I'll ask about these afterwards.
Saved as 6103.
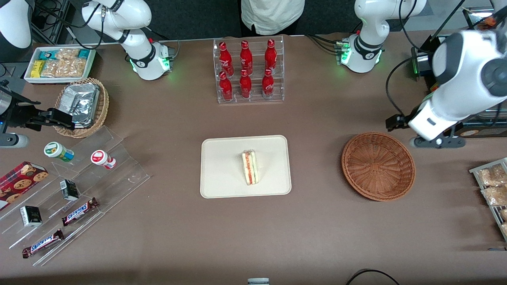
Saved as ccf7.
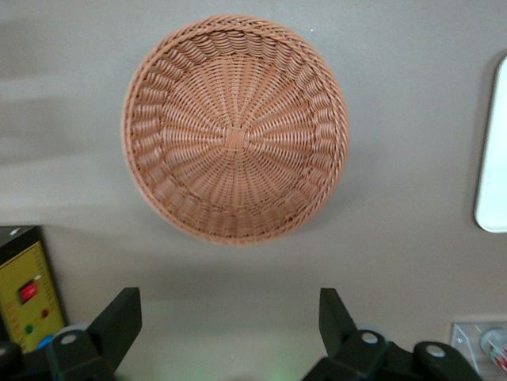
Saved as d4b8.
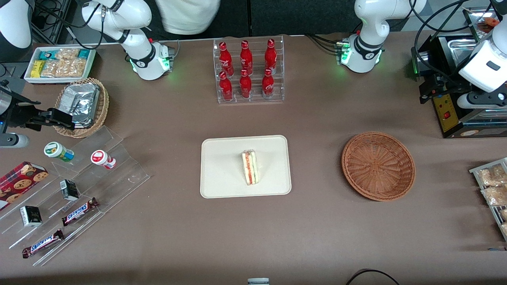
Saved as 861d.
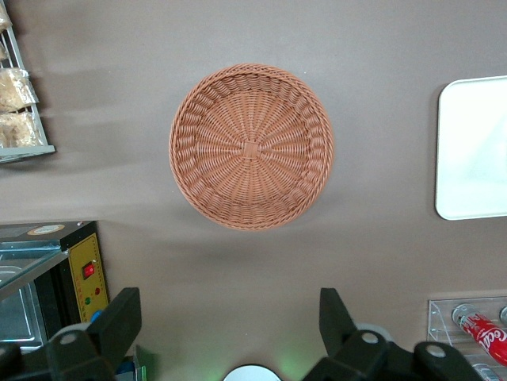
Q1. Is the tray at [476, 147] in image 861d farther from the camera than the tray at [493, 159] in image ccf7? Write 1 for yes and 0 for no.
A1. 1

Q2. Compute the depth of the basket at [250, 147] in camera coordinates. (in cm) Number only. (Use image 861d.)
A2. 58.6

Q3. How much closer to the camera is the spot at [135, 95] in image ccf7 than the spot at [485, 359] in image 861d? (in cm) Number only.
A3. 28.7

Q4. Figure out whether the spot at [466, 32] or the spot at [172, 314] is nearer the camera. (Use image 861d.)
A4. spot at [466, 32]

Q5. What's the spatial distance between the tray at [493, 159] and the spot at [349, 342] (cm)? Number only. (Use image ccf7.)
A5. 47.6

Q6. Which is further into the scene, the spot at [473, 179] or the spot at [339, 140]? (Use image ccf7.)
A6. spot at [473, 179]

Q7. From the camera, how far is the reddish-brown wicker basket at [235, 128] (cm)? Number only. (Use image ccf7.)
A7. 43.0

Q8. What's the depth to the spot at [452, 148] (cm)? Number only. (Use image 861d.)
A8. 58.8

